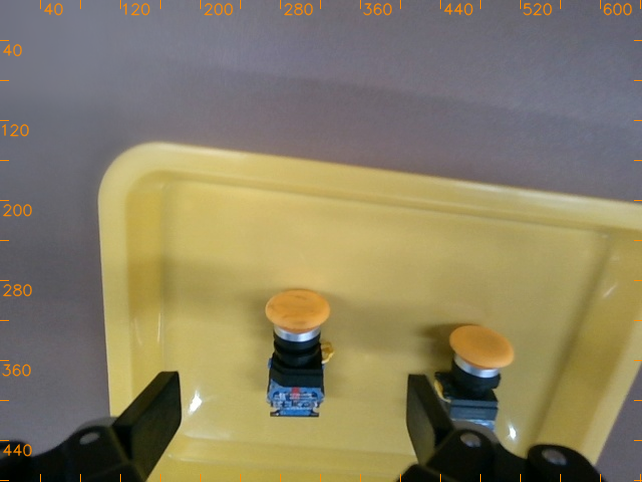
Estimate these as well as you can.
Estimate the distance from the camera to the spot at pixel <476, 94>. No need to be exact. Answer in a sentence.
The distance between the lens and the spot at pixel <476, 94> is 22 cm.
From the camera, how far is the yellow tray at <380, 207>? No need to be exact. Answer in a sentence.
From the viewpoint of this photo, the yellow tray at <380, 207> is 24 cm away.
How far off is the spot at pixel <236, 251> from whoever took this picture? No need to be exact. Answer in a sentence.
The spot at pixel <236, 251> appears at a camera distance of 24 cm.
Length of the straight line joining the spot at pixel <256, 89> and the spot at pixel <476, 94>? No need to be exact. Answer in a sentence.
distance from the spot at pixel <256, 89> to the spot at pixel <476, 94> is roughly 12 cm
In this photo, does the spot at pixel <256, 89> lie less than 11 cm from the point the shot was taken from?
No.
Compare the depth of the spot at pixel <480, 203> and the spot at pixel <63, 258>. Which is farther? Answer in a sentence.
Comparing the spot at pixel <480, 203> with the spot at pixel <63, 258>, the object at greater depth is the spot at pixel <63, 258>.
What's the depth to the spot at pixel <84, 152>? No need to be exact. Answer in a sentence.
The distance between the lens and the spot at pixel <84, 152> is 22 cm.
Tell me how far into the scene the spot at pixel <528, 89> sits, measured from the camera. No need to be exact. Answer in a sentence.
The camera sees the spot at pixel <528, 89> at a depth of 22 cm.
